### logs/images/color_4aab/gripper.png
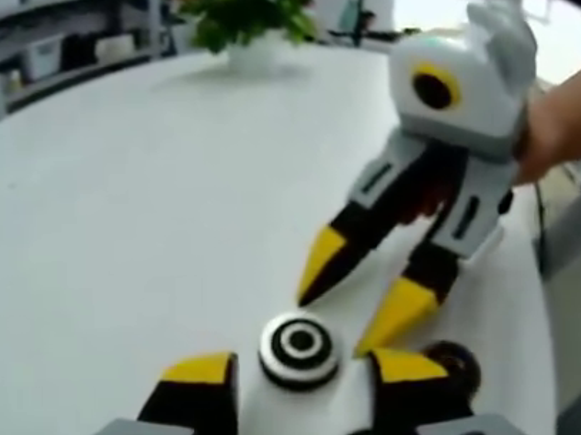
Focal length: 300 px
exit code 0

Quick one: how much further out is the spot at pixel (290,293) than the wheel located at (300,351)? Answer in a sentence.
Relative to the wheel located at (300,351), the spot at pixel (290,293) is further back by 5.6cm.
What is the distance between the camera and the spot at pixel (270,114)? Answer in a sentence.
In this image, the depth of the spot at pixel (270,114) is roughly 46.6cm.
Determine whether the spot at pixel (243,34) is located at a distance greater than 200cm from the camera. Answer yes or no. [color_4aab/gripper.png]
No
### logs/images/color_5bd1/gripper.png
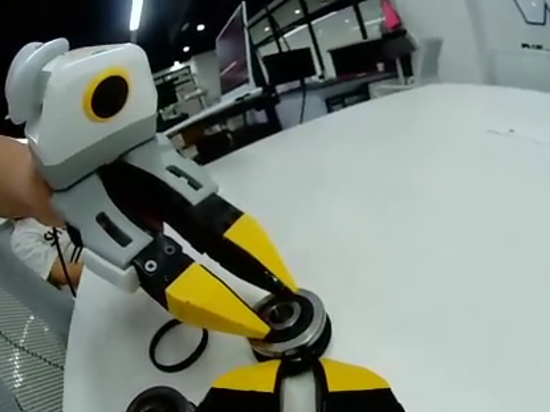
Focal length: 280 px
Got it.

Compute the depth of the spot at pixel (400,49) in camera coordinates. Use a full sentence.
The camera's distance to the spot at pixel (400,49) comes out to 171.2cm.
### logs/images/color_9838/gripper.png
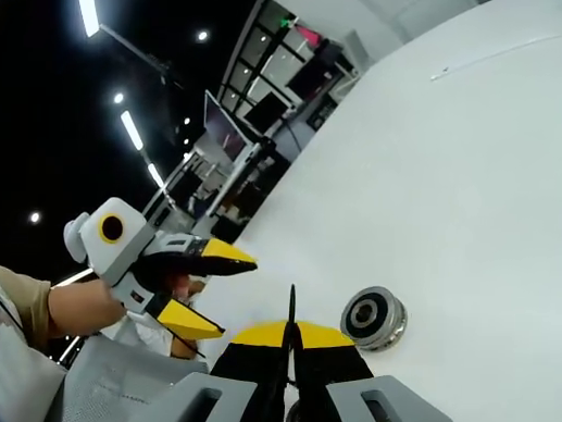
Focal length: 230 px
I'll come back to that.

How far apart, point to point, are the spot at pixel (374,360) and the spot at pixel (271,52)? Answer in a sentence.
The estimated distance from the spot at pixel (271,52) to the spot at pixel (374,360) is 362.5cm.
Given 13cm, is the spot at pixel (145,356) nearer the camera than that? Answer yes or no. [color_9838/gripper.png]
No
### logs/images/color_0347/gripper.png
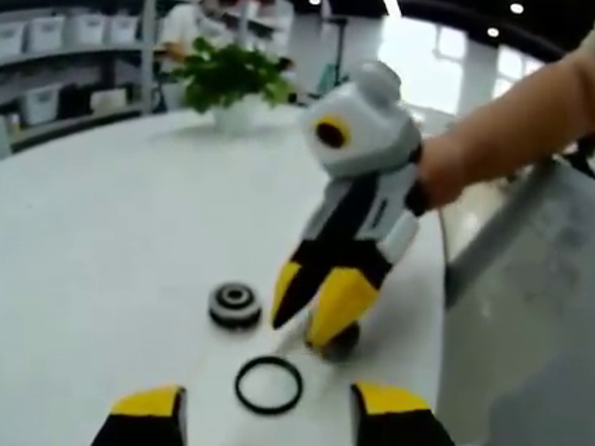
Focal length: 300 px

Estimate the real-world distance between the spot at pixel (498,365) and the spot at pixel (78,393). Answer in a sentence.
The spot at pixel (78,393) lies at a distance from the spot at pixel (498,365) of about 155.6cm.
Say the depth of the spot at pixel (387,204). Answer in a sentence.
The spot at pixel (387,204) appears at a camera distance of 18.9cm.
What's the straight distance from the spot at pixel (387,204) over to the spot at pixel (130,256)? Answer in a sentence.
The actual distance between the spot at pixel (387,204) and the spot at pixel (130,256) is close to 25.7cm.
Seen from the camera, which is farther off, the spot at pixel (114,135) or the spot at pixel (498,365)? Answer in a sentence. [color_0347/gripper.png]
Comparing how far the spot at pixel (114,135) and the spot at pixel (498,365) are from the camera, the farther is the spot at pixel (498,365).
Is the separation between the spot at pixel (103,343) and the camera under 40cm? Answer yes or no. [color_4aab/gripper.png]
Yes
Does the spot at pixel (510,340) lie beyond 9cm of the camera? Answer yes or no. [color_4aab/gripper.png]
Yes
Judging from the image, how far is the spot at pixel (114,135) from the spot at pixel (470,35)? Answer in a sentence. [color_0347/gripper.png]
The vector from the spot at pixel (114,135) to the spot at pixel (470,35) has a length of 525.6cm.
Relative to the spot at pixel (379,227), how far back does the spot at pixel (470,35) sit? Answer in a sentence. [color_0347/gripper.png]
Subtracting the depth of the spot at pixel (379,227) from that of the spot at pixel (470,35) gives 340.4cm.
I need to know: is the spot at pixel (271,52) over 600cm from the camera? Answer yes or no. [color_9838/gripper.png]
No
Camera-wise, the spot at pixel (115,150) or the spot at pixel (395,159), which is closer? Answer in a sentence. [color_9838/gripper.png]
In the comparison between the spot at pixel (115,150) and the spot at pixel (395,159), the closer to the camera is the spot at pixel (395,159).
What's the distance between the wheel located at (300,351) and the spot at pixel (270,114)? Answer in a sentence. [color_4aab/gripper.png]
The distance from the wheel located at (300,351) to the spot at pixel (270,114) is 40.2cm.
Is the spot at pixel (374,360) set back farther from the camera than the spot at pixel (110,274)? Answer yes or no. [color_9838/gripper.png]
No
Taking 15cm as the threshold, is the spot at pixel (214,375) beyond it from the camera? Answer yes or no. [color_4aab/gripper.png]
No
